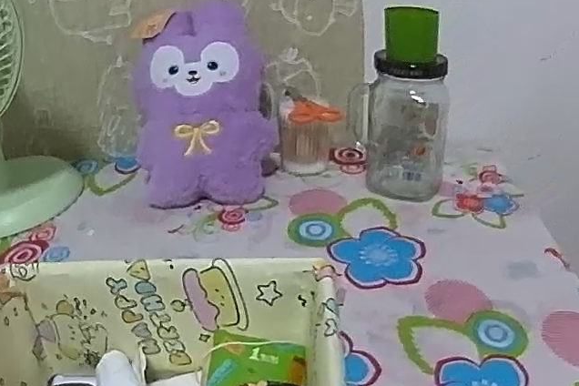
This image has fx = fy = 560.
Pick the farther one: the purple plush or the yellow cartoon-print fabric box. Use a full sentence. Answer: Of the pair the purple plush and the yellow cartoon-print fabric box, the one farther out is the purple plush.
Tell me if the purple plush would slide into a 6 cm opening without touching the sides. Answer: No.
